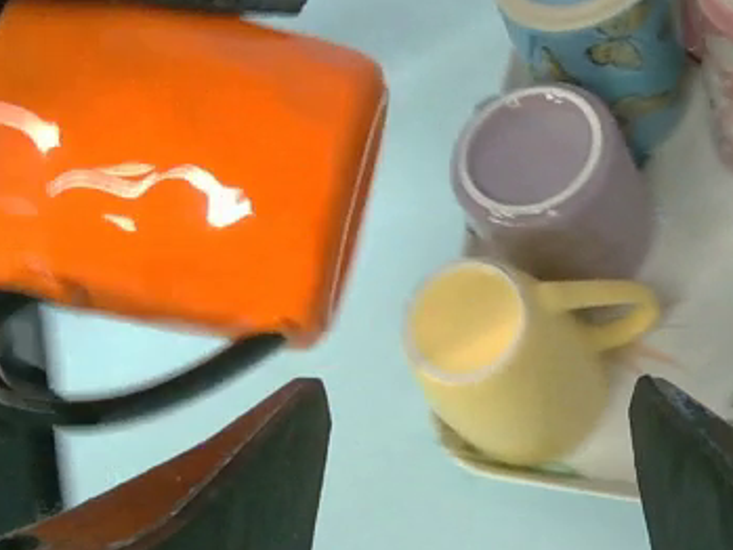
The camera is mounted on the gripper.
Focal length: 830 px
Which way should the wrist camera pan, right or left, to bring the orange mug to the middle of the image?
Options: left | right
left
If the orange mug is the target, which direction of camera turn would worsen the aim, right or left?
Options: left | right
right
